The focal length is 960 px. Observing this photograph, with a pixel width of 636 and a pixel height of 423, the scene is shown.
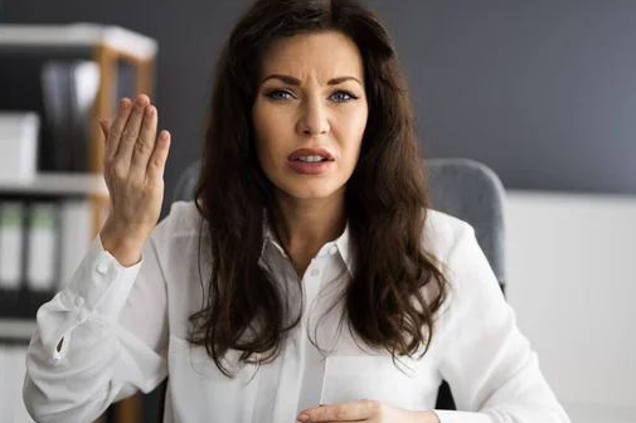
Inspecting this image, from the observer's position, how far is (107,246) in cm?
133

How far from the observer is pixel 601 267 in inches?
94.3

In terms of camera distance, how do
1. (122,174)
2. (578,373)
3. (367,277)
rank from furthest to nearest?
(578,373) → (367,277) → (122,174)

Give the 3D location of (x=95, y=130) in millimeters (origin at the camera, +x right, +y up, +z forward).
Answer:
(-611, 223, 2631)

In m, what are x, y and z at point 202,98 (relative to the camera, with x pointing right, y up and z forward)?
(-0.36, 0.35, 2.97)

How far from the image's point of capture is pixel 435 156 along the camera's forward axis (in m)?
2.83

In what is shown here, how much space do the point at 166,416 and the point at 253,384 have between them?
0.17 metres

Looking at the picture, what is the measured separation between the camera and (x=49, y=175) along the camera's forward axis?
8.65 feet

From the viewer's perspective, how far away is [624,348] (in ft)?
7.79

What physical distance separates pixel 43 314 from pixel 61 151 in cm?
143

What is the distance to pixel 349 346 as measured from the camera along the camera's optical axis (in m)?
1.48

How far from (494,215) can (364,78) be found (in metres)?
0.33

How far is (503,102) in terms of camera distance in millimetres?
2791

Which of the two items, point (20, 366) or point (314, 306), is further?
point (20, 366)

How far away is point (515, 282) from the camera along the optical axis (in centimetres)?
242

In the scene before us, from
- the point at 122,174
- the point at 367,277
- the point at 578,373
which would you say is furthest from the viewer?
the point at 578,373

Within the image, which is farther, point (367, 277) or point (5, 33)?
point (5, 33)

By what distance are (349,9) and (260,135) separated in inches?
9.3

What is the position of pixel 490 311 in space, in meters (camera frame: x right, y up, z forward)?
(0.27, -0.16, 1.50)

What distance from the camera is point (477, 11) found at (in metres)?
2.81

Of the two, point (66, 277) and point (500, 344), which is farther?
point (66, 277)

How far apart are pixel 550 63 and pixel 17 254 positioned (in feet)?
5.27

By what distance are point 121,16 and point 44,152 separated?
56 centimetres
